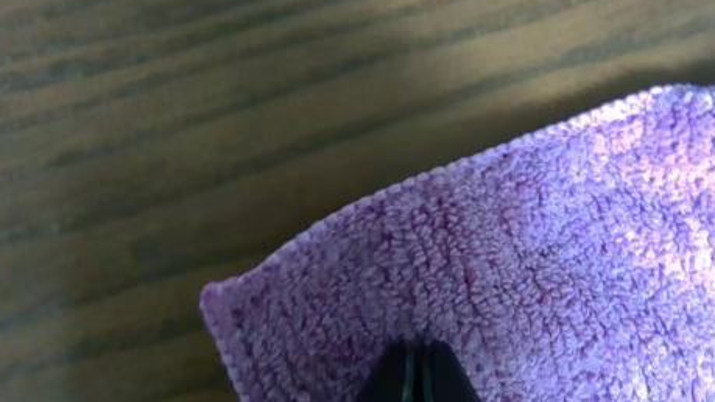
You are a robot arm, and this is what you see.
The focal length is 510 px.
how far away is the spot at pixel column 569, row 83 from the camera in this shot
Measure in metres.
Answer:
0.105 metres
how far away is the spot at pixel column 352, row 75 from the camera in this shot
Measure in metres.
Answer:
0.101 metres
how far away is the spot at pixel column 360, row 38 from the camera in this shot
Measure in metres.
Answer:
0.101 metres
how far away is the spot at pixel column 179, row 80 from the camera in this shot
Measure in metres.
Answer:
0.098 metres
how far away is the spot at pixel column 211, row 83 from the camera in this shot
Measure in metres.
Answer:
0.098 metres
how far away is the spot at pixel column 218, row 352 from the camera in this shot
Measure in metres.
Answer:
0.096 metres
